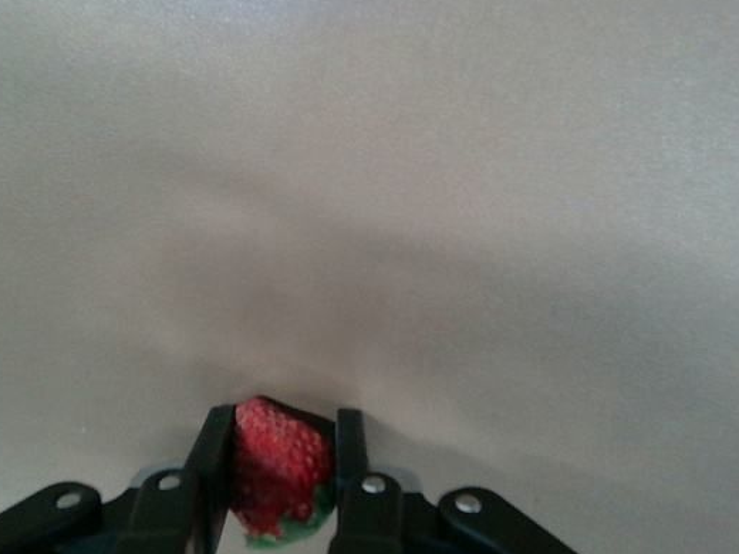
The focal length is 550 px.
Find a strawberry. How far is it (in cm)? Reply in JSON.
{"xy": [282, 502], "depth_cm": 13.4}
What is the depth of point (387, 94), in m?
0.137
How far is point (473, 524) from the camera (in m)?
0.103
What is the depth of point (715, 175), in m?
0.135
